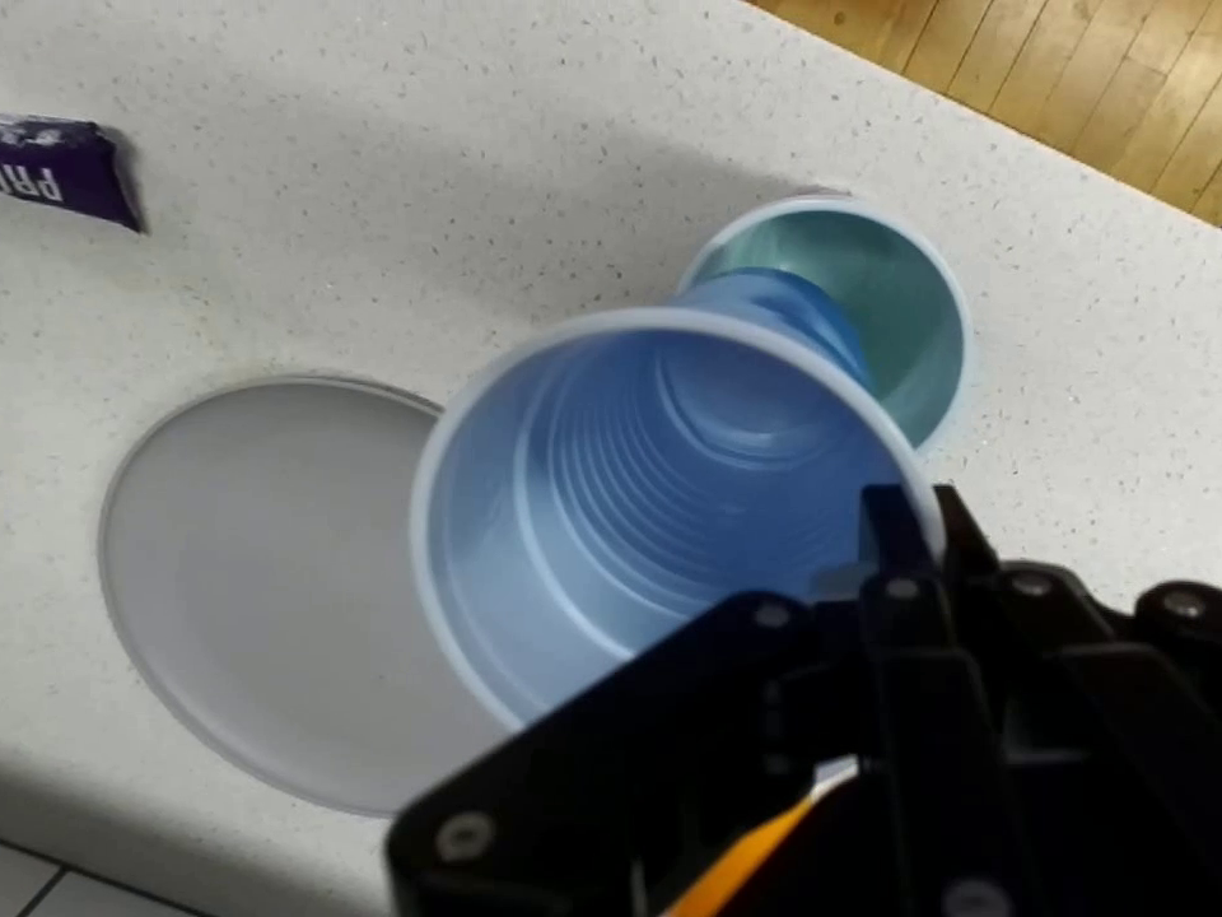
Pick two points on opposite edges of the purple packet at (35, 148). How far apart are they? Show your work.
Physical size ≈ 3.5 cm
Opposite edges: (22, 199), (43, 118)
Apparent size = √((43 - 22)² + (199 - 118)²) = 84 px
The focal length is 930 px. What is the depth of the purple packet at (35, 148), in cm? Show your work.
Depth = focal length × physical size / apparent size = 930 × 3.5 / 84 = 38.8 cm
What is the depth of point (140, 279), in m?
0.432
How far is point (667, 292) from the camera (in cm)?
40.7
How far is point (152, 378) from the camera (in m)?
0.453
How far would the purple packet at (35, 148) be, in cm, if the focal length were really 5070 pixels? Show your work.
Depth = focal length × physical size / apparent size = 5070 × 3.5 / 84 = 211.2 cm
